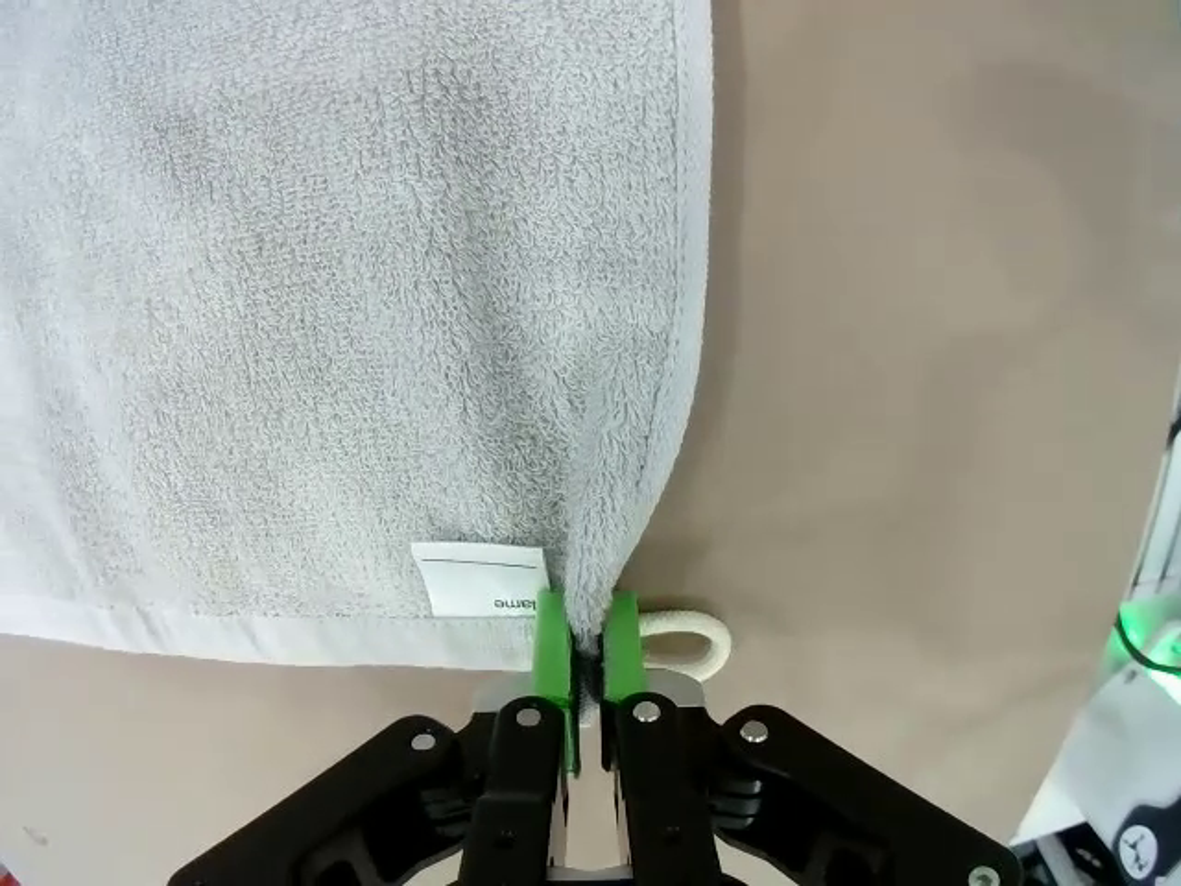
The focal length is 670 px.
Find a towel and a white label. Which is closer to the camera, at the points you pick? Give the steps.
Towel: at (355, 263), depth ≈ 13.3 cm
White label: at (473, 580), depth ≈ 16.0 cm
Comparison: 13.3 < 16.0
Closer to the camera: towel
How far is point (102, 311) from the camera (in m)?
0.136
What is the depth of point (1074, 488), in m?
0.150
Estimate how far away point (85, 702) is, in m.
0.187
